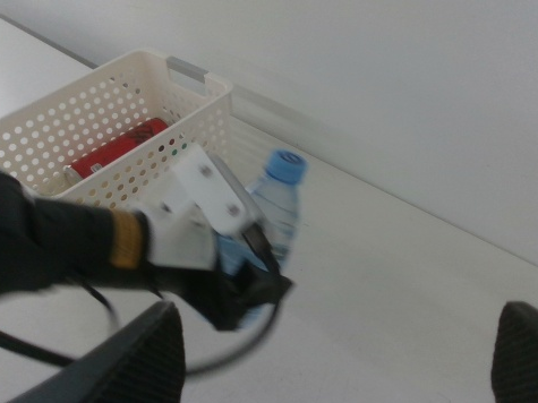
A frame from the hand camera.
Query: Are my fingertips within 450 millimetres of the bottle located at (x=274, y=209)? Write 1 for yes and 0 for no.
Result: 1
